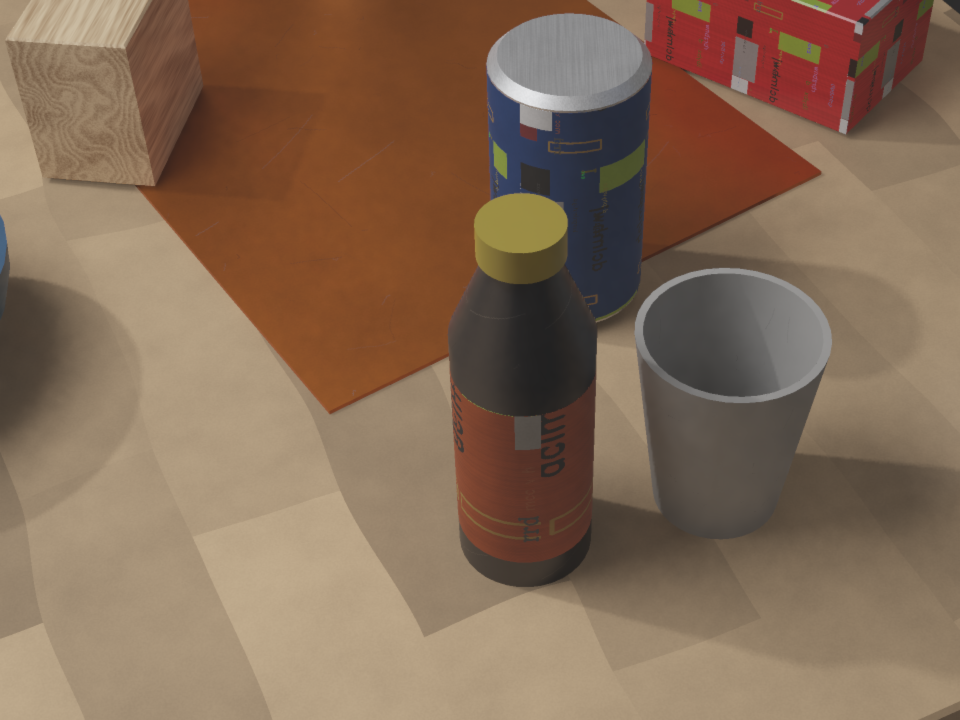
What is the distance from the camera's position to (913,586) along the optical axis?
23.79 inches

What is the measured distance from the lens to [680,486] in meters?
0.605

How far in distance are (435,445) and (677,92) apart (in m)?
0.268

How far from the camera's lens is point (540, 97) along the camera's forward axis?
624 millimetres

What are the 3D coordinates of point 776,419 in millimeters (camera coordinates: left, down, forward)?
(-104, 21, 567)

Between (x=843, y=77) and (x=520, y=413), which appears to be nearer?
(x=520, y=413)

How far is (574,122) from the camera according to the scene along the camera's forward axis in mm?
625

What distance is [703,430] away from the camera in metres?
0.571

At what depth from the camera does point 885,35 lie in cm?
78.3

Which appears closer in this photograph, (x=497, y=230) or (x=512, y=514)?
(x=497, y=230)

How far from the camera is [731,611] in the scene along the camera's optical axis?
59.9cm

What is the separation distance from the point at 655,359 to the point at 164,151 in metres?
0.306

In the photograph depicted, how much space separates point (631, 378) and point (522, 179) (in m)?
0.099

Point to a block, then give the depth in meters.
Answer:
[105, 85], 0.746 meters

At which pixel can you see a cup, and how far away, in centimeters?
(726, 353), 62.5 centimeters

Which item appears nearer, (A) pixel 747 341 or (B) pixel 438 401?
(A) pixel 747 341

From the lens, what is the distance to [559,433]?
0.554m

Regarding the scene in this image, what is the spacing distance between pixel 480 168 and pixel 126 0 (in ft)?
0.606

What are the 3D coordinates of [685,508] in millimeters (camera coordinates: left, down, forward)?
(-78, 56, 614)
